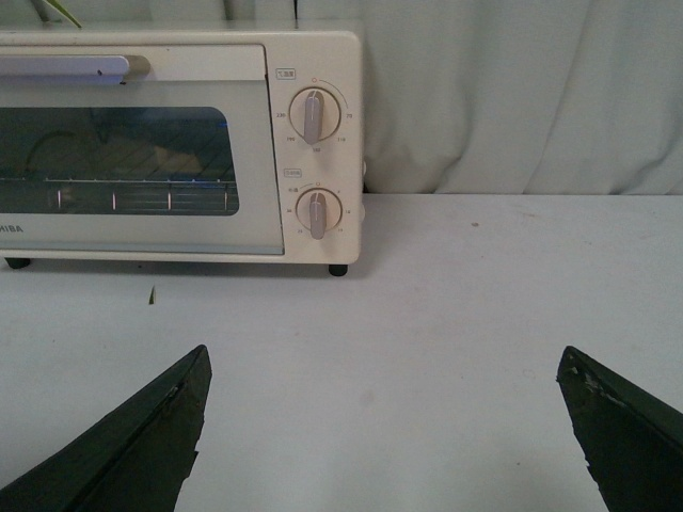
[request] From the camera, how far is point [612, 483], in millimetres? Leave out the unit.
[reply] 83
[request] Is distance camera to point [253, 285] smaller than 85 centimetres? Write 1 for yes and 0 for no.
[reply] 1
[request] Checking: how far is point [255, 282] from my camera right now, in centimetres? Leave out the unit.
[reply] 38.2
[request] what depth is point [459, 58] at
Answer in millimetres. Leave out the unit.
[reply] 445
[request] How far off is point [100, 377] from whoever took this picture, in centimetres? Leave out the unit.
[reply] 29.0
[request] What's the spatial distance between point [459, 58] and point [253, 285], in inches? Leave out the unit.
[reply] 12.5
